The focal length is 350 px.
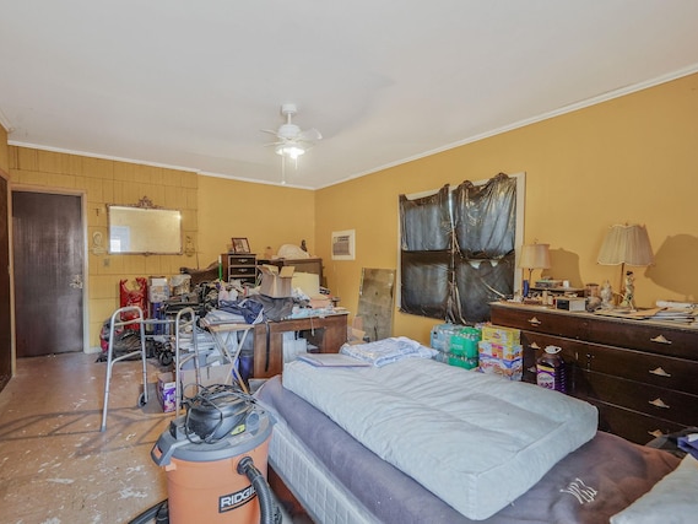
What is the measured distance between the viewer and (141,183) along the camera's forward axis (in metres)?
4.86

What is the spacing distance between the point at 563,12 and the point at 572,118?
147cm

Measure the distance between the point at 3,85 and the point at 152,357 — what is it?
3187 mm

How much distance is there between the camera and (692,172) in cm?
262

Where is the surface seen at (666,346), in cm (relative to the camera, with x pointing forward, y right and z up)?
(226, 197, -53)

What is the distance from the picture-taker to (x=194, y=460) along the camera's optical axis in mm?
1222

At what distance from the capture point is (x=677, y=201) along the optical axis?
268 centimetres

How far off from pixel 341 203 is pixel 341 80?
341 cm

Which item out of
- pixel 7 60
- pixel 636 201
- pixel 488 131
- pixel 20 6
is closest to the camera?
pixel 20 6

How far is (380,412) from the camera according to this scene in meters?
1.39

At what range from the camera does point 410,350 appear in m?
2.30

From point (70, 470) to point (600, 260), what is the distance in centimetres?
390

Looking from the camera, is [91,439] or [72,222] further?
[72,222]

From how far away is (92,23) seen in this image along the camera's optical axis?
197 centimetres

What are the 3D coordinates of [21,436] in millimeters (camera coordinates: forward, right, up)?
(2414, -2392, -1271)

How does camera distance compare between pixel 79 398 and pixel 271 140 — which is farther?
pixel 271 140

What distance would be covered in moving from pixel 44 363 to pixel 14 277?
44.1 inches

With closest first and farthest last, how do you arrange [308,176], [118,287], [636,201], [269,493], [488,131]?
[269,493] → [636,201] → [488,131] → [118,287] → [308,176]

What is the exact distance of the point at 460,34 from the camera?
2.17 m

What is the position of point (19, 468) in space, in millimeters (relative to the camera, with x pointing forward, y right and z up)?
(2056, -2053, -1281)

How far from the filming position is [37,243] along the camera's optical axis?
14.0 ft

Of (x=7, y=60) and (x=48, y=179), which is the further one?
(x=48, y=179)

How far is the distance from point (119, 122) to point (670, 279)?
501 centimetres
